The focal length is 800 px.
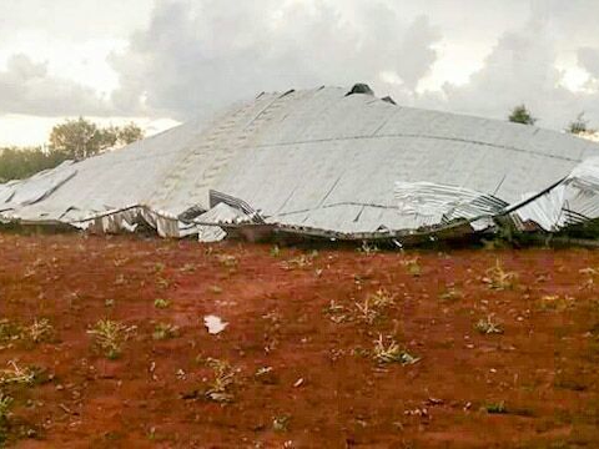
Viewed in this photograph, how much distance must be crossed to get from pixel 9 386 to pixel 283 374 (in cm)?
133

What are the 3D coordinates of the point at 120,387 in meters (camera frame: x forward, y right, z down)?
(3.87, -0.85, 0.78)

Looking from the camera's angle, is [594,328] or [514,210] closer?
[594,328]

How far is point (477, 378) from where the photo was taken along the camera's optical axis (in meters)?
3.70

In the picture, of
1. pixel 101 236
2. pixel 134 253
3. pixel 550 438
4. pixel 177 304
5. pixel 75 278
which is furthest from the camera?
pixel 101 236

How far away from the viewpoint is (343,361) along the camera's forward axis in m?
4.05

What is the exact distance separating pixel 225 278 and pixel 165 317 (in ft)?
4.14

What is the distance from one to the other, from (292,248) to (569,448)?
5183mm

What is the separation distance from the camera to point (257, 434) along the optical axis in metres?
3.16

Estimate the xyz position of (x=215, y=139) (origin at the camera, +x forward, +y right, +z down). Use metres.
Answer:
(11.20, -1.17, -1.19)

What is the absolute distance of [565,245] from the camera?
7.06 m

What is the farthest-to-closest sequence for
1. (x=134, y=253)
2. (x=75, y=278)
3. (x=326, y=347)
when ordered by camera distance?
(x=134, y=253), (x=75, y=278), (x=326, y=347)

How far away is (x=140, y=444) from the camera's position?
3.15 meters

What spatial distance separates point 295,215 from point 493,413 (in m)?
5.47

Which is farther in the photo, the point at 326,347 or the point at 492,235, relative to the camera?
the point at 492,235

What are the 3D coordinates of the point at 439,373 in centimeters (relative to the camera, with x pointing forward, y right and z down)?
(379, 67, 71)

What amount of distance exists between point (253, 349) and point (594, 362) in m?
1.75

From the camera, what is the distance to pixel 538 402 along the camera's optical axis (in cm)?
333

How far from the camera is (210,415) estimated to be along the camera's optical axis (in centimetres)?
341

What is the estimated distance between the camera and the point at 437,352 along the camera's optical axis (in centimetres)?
413

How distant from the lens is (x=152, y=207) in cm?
1008

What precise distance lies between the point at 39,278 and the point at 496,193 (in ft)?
14.2

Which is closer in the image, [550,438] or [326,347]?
[550,438]
